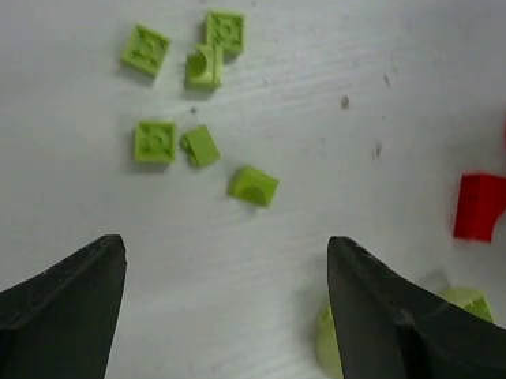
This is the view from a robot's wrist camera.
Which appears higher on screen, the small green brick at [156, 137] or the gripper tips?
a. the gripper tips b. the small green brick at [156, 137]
b
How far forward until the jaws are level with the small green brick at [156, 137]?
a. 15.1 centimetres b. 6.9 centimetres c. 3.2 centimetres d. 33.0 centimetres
b
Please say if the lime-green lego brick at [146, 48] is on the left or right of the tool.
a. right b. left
b
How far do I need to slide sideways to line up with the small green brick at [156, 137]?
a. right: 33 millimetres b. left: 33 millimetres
b
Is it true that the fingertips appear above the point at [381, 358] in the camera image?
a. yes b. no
a
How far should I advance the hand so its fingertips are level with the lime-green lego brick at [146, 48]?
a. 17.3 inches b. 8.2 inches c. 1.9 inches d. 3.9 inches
d
